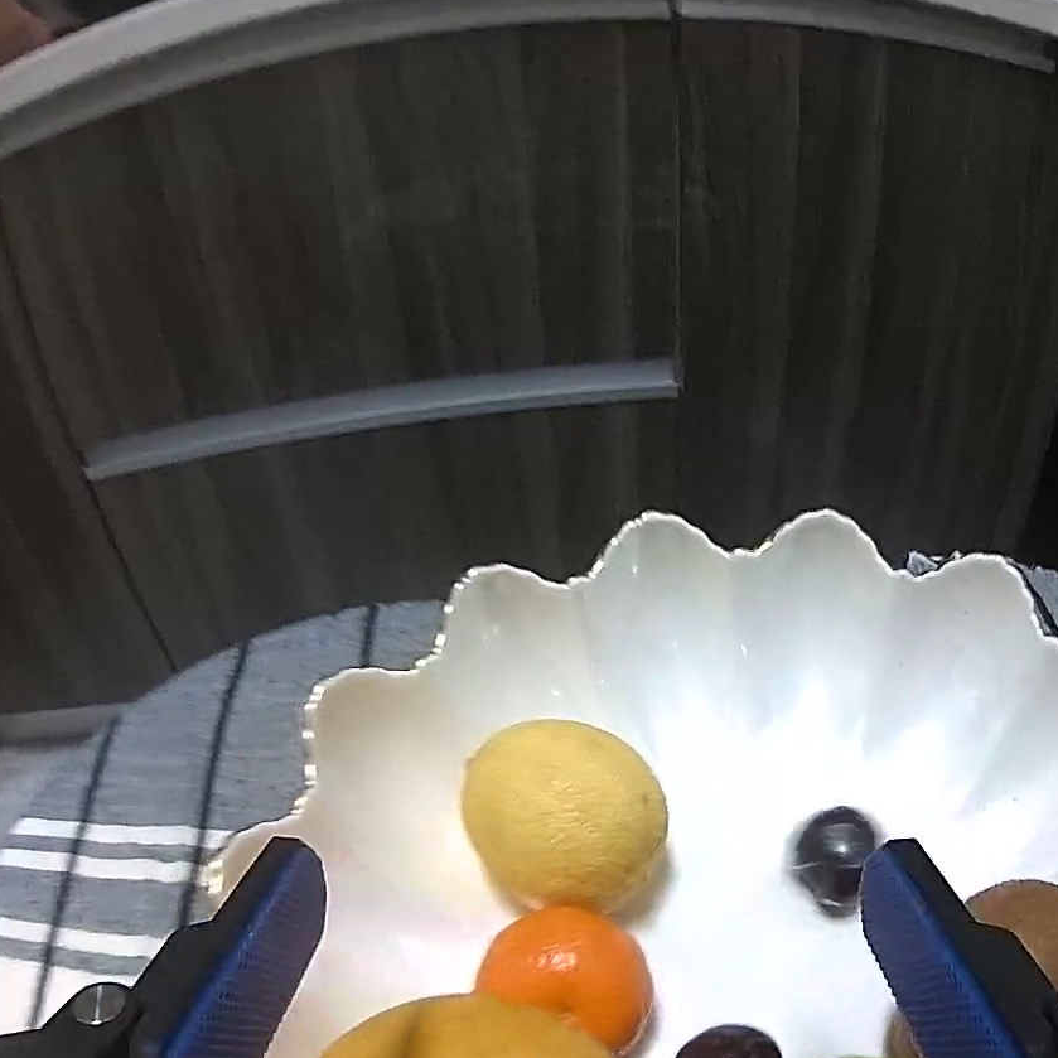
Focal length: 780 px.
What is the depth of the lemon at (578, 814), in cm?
21.5
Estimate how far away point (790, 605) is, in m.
0.26
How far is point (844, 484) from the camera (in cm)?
75.7
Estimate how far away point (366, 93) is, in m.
0.46
